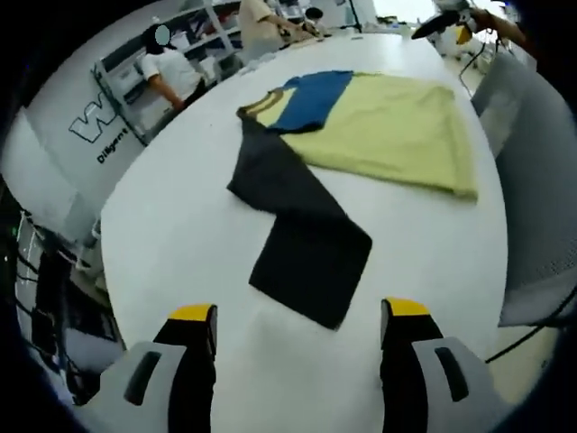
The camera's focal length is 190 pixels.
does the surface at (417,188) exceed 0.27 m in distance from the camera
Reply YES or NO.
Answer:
NO.
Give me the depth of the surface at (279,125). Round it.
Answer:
0.29 m.
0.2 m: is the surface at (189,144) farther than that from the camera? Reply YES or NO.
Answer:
YES.
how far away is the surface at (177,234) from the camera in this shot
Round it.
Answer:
0.24 m.
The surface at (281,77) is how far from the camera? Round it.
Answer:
0.51 m.
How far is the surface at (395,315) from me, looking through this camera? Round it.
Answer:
0.08 m.
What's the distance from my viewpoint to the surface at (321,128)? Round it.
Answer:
0.25 m.
